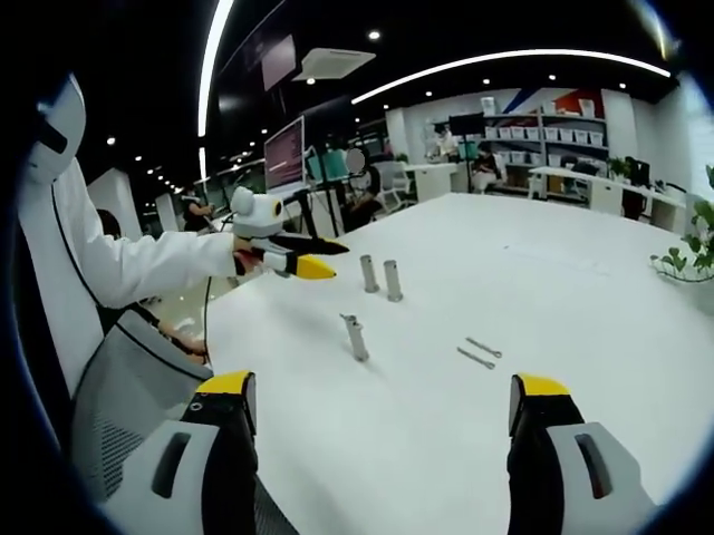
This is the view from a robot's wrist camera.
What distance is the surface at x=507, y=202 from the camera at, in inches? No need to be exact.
33 in.
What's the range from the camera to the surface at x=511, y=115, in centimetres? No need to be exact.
354 cm.
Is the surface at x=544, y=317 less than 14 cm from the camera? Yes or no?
No.
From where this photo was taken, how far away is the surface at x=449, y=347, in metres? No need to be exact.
0.27 m.
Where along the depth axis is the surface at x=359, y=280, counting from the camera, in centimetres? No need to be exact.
46 cm.
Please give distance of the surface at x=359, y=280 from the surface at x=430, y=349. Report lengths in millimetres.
225 mm.
